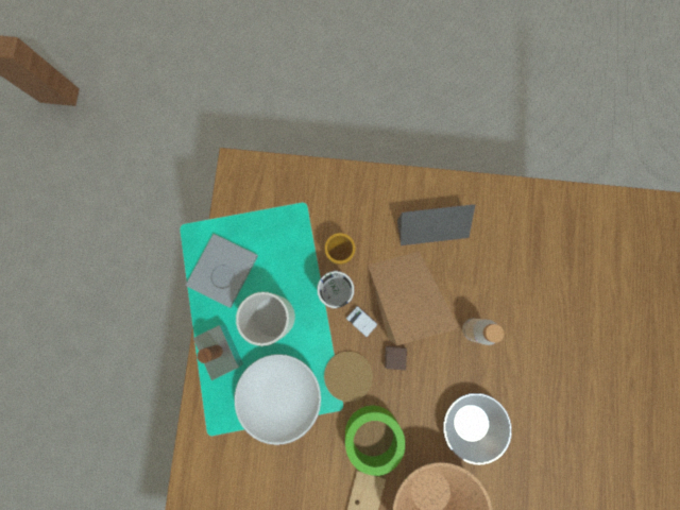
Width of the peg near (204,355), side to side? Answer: 24 mm
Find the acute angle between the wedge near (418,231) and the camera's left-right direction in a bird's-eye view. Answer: 7 deg
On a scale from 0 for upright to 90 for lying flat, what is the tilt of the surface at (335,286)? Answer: 89 deg
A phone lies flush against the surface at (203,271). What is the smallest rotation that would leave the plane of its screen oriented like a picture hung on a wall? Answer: 90 deg
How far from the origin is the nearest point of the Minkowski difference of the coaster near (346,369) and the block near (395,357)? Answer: 24 mm
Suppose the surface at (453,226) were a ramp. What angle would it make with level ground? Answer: 49 deg
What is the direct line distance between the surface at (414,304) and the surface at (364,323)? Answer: 106 mm
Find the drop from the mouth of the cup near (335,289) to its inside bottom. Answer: 86 mm
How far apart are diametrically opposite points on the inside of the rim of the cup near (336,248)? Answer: 46 mm
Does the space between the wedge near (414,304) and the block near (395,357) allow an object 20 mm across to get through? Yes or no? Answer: No
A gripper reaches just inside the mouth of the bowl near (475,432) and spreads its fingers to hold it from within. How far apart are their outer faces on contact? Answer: 115 mm
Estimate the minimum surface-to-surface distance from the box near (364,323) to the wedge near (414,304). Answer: 14 mm
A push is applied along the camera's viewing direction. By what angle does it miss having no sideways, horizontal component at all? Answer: 8 deg
